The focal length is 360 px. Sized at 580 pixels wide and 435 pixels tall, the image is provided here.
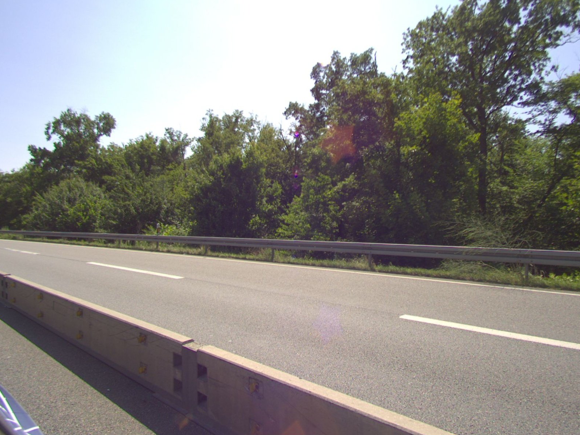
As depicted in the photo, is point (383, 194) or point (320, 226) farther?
point (320, 226)

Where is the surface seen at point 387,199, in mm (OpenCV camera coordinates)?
(4603, -850, 17115)

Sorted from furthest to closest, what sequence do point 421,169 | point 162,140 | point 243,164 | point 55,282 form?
point 162,140, point 243,164, point 421,169, point 55,282

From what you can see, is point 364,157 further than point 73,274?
Yes

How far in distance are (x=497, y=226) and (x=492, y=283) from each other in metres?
1.31

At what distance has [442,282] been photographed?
27.8 feet

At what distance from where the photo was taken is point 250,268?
11394 mm

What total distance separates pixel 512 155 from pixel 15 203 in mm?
74826

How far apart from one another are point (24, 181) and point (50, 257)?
65.9 metres

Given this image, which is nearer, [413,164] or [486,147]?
[413,164]

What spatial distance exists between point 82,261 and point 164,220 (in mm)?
15195

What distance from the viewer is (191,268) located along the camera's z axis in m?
11.5

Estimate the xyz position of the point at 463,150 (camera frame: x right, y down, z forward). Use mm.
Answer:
(7140, -2674, 14932)

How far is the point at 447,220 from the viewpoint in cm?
1598

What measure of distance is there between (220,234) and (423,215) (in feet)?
34.9

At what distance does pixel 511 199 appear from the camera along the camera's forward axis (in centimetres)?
2760

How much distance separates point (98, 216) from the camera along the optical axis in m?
32.1

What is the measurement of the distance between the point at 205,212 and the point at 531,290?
54.2ft

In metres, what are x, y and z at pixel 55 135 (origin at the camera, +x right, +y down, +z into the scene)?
(-35.67, -12.13, 55.62)

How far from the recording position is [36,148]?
5257cm

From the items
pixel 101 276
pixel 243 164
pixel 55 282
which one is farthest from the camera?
pixel 243 164

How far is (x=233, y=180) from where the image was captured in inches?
792

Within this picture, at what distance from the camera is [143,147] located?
1685 inches
